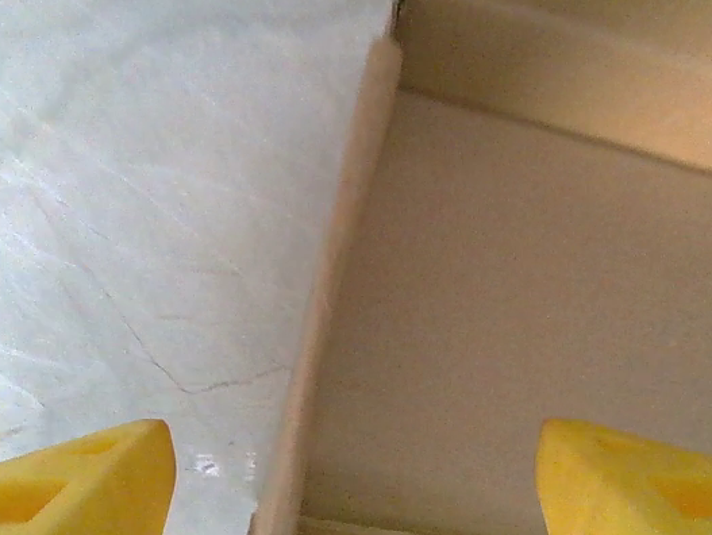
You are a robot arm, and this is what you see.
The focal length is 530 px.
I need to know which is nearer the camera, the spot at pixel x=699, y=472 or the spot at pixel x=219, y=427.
The spot at pixel x=699, y=472
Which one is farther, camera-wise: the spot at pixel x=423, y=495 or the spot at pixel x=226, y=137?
The spot at pixel x=423, y=495
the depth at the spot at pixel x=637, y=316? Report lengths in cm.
20.2 cm
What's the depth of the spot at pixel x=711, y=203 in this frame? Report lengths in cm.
19.8 cm
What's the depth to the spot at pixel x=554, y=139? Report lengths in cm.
18.7 cm
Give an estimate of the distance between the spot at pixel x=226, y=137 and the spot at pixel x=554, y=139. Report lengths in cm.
11.4 cm
